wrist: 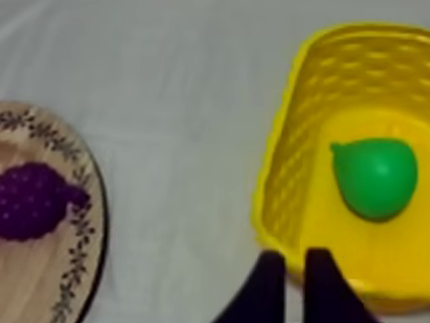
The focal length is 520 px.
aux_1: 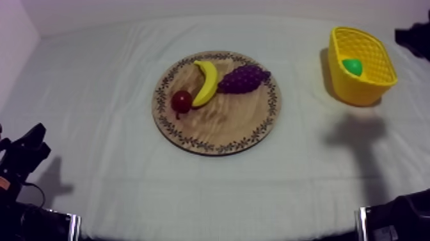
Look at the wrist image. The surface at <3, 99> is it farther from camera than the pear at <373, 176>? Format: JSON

{"value": true}

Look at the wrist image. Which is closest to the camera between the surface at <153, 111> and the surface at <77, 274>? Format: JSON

{"value": "surface at <77, 274>"}

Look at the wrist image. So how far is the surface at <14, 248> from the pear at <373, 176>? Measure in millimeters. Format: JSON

{"value_mm": 321}

